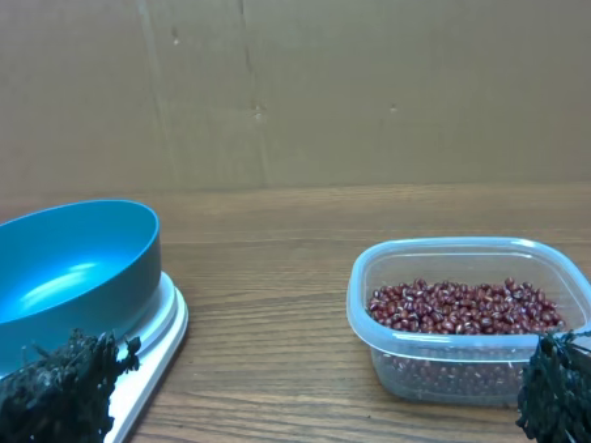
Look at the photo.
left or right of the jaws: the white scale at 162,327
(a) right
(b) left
(b)
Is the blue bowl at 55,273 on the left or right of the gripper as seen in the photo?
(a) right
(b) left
(b)
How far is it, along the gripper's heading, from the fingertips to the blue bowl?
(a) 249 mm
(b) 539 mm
(a)
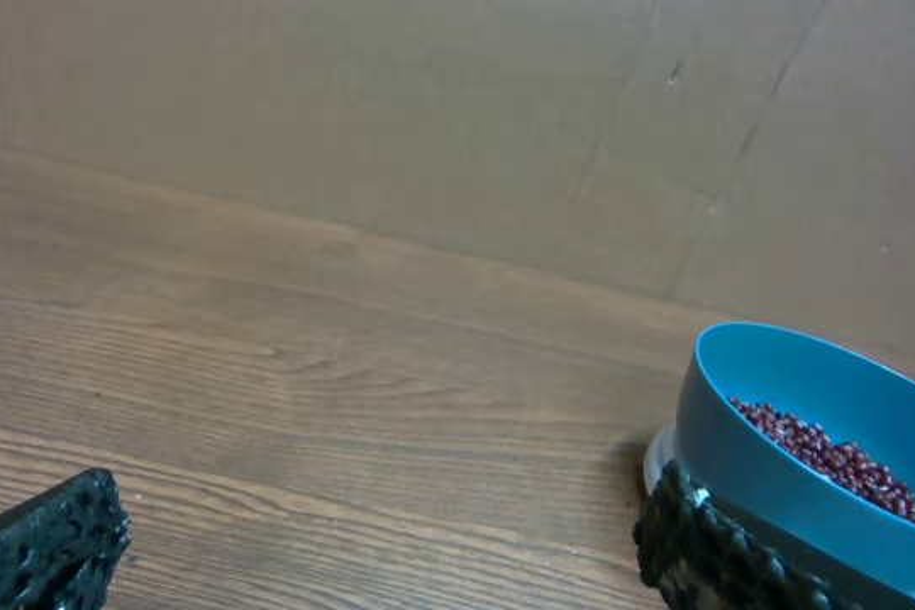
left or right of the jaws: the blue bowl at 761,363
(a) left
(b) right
(b)
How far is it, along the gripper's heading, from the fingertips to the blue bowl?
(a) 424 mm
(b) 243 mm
(b)
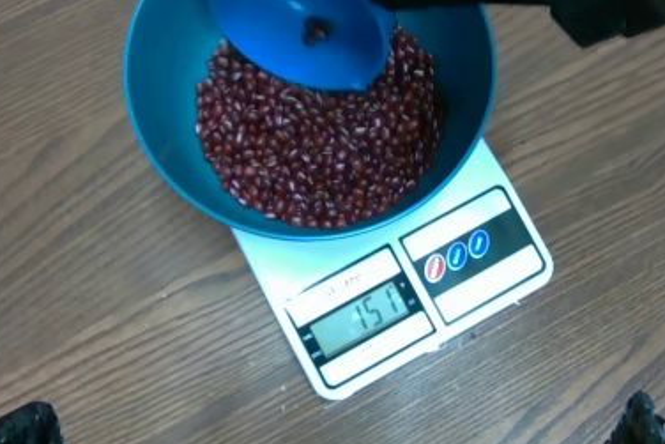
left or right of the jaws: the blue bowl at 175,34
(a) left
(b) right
(a)
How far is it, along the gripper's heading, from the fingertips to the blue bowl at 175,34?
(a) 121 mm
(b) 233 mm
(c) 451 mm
(b)
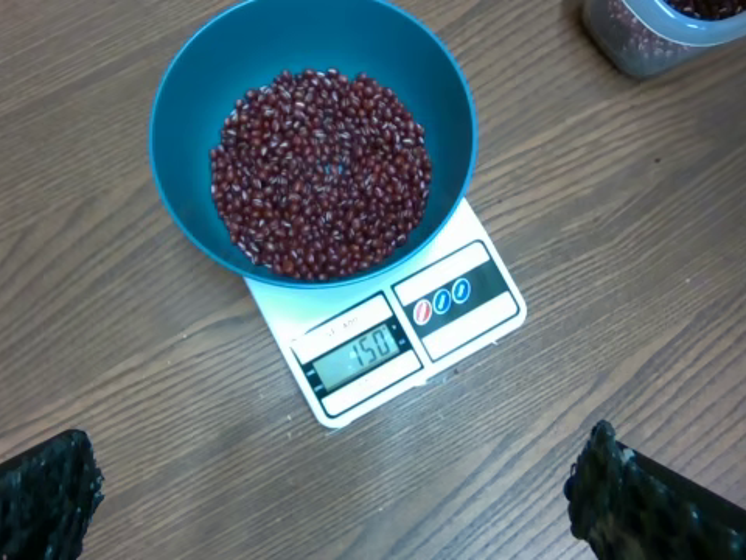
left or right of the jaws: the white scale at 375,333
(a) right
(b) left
(a)
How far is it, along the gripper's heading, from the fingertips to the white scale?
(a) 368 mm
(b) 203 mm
(b)
